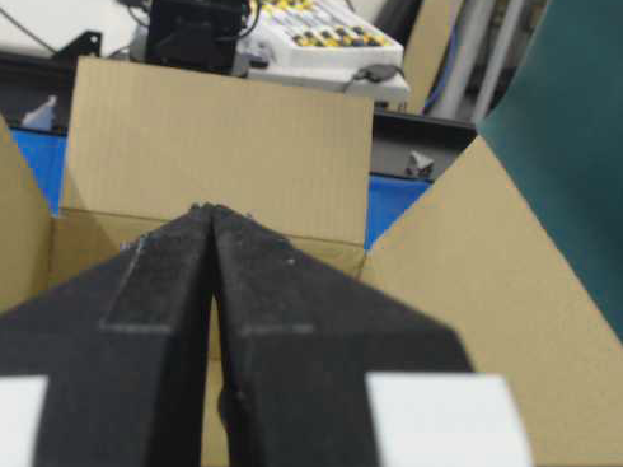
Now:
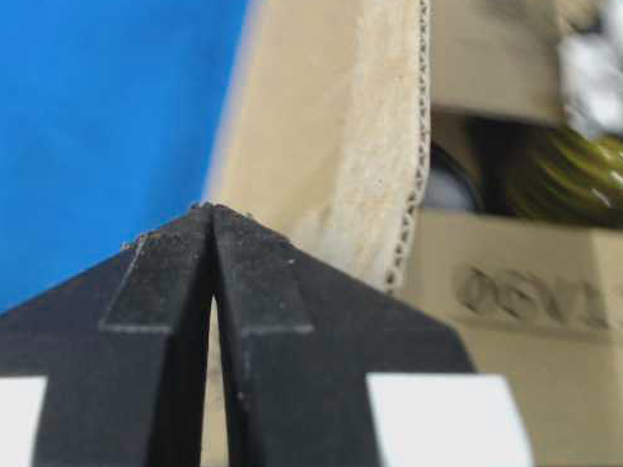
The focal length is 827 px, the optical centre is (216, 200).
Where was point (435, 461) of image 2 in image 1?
on the gripper
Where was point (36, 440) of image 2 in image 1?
on the gripper
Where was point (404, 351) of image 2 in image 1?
on the gripper
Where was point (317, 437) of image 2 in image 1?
on the gripper
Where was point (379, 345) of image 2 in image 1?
on the gripper
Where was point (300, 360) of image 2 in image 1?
on the gripper
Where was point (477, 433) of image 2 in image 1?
on the gripper
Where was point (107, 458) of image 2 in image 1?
on the gripper
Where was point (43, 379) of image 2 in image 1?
on the gripper
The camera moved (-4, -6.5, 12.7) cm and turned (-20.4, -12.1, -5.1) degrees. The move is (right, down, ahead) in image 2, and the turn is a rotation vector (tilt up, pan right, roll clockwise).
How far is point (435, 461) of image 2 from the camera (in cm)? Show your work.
Match in image 1: it moves with the camera, so can't triangulate
Estimated depth ≈ 7.9 cm
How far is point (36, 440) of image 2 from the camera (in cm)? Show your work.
Match in image 1: it moves with the camera, so can't triangulate
Estimated depth ≈ 7.8 cm
